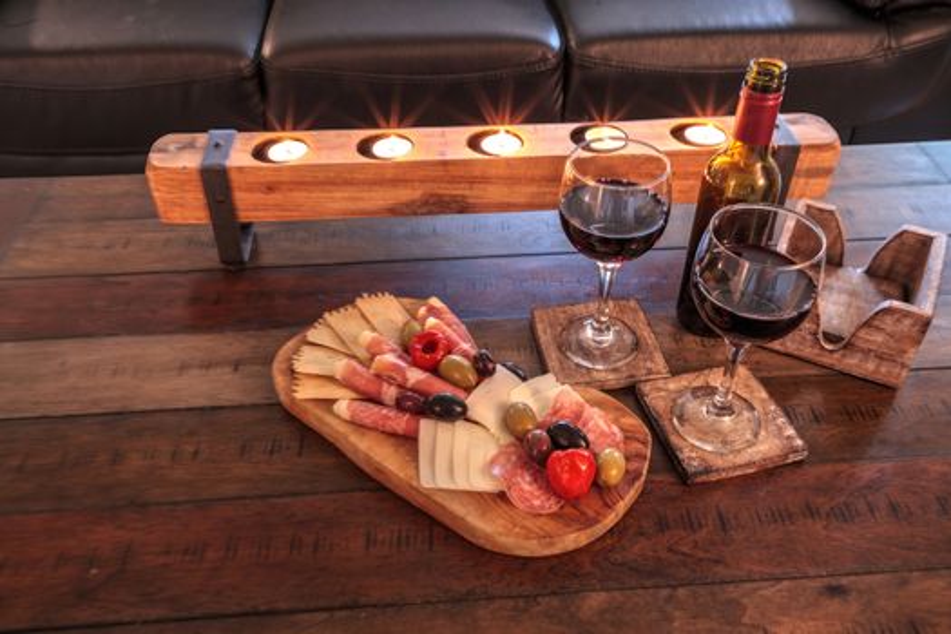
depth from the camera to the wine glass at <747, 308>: 92.0 centimeters.
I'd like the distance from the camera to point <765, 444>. 98.8 centimeters.
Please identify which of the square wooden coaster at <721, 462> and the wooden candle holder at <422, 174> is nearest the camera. The square wooden coaster.
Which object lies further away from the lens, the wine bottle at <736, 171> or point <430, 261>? Point <430, 261>.
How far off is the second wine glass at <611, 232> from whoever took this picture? 101.0 centimeters.
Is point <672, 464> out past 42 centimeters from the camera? Yes.
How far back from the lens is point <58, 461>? 98.5 centimeters.
